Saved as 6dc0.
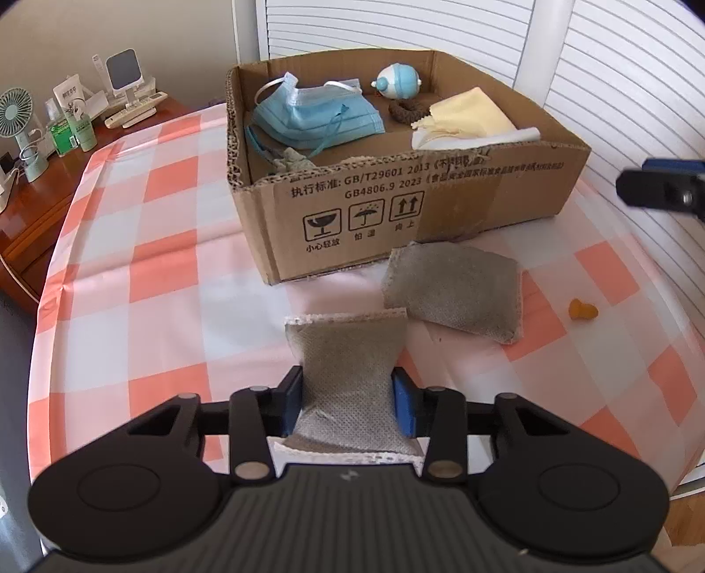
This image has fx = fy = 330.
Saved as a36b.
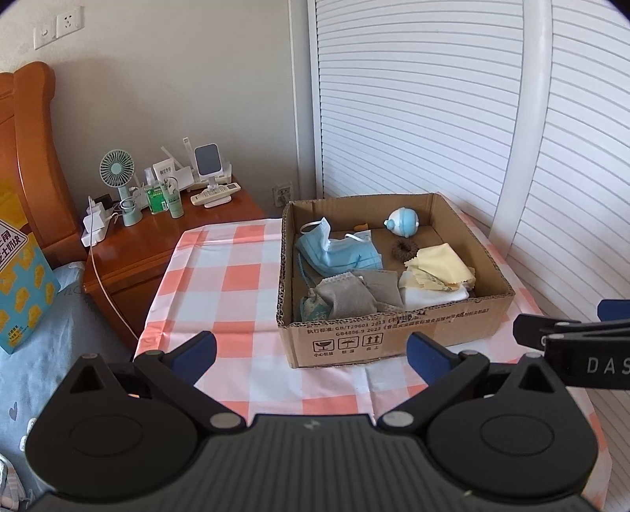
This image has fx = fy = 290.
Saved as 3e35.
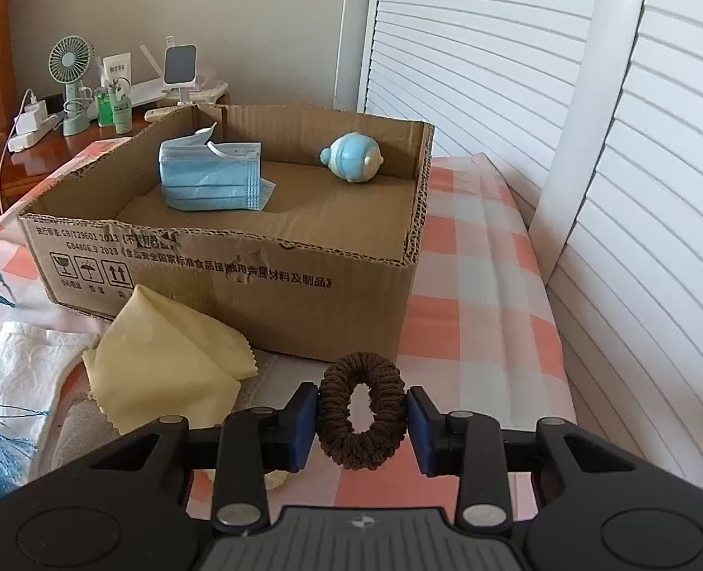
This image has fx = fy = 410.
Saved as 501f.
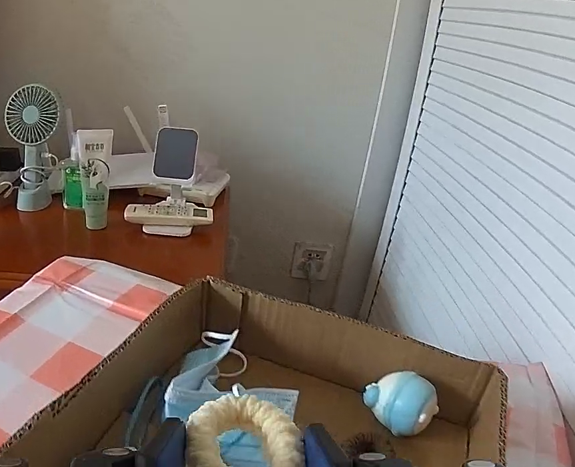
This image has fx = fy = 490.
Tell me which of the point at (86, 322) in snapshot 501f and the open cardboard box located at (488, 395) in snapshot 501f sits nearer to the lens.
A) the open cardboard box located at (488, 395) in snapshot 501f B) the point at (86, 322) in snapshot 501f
A
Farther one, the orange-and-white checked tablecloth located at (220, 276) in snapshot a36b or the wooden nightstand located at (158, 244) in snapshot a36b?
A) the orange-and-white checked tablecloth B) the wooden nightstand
B
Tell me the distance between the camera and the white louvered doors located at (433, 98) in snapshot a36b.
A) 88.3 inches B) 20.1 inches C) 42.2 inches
B
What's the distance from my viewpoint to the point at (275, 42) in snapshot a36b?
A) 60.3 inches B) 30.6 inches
B
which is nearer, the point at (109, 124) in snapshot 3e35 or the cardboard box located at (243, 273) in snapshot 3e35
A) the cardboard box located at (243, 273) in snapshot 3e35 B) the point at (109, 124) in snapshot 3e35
A
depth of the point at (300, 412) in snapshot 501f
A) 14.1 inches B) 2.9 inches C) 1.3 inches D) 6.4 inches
A
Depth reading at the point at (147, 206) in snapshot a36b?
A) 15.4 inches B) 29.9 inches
B
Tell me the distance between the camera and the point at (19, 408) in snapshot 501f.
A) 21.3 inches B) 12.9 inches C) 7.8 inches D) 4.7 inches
B
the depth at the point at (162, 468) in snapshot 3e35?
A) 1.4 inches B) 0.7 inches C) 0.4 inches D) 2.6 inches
D
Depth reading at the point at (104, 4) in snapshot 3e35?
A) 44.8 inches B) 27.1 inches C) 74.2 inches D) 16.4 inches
B
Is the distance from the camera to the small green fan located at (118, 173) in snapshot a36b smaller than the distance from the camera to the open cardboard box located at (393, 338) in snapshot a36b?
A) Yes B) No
B
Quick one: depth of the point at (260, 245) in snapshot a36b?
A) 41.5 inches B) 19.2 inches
B
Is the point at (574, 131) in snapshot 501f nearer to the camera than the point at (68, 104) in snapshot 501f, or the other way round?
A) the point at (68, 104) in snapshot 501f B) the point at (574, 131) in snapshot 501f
B
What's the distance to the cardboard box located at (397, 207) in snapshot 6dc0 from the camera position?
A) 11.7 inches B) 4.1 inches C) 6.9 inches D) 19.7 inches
C
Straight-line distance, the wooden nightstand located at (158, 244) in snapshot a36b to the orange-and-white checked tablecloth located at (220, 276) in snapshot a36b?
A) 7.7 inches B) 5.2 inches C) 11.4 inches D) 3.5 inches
C
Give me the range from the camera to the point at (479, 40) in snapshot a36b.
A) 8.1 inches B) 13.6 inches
B
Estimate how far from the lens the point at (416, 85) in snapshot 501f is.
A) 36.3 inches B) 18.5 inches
A
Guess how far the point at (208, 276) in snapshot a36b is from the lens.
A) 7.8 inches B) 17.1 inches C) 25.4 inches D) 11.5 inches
B
